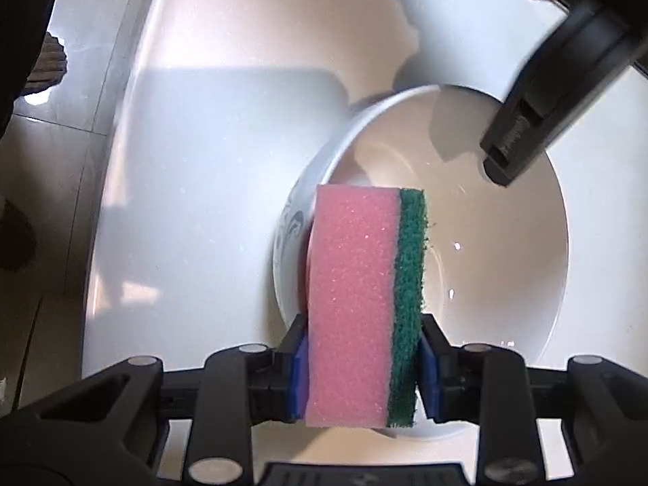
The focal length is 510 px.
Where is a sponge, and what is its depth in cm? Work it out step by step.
Position in the image: (365, 303)
Edges: (359, 427), (371, 186)
Apparent size = sqrt((371 - 359)^2 + (427 - 186)^2) = 241 px
Physical size ≈ 6.2 cm
Distance from the camera = focal length * physical size / apparent size = 510 * 6.2 / 241 = 13.1 cm
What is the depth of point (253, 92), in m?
0.237
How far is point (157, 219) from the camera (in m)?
0.214
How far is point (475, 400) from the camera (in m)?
0.096
